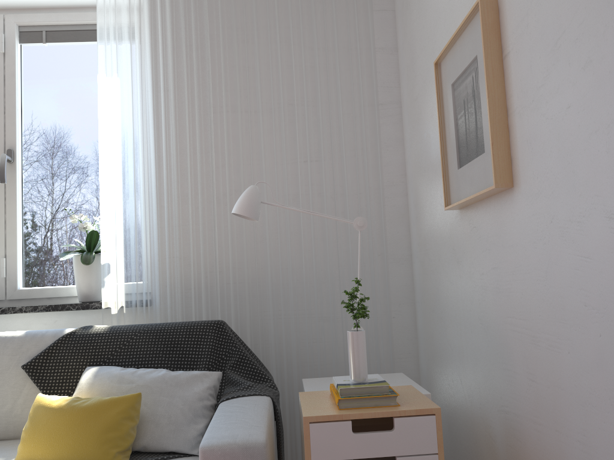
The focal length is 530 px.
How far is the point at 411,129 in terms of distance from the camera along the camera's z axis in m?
2.39

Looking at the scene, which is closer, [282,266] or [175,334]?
[175,334]

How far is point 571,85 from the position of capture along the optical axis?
3.62 ft

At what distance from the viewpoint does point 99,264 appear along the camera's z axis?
2475 millimetres

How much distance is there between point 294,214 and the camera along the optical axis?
2392mm

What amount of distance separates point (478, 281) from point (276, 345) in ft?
3.38

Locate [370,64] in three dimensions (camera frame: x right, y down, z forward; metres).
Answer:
(0.30, -0.81, 2.47)

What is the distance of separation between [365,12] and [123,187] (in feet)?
4.51

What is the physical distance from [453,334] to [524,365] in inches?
22.1

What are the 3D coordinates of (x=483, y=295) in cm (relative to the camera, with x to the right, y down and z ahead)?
(54, 17, 163)

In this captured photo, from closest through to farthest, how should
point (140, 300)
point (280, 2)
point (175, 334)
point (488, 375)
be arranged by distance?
1. point (488, 375)
2. point (175, 334)
3. point (140, 300)
4. point (280, 2)

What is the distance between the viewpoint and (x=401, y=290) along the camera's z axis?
2473 mm

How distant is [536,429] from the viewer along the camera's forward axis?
1327 mm

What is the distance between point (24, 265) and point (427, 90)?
6.85ft

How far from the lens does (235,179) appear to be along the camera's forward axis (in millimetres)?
2390

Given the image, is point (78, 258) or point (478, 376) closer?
point (478, 376)

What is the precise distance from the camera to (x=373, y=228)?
2423 millimetres

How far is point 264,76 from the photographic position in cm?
244

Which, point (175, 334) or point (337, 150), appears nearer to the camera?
point (175, 334)

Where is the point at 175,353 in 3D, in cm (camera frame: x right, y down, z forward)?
(-50, 44, 203)

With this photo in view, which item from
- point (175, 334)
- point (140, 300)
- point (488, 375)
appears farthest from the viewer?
point (140, 300)

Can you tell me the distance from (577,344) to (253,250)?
1.49m

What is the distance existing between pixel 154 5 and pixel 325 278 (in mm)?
1474
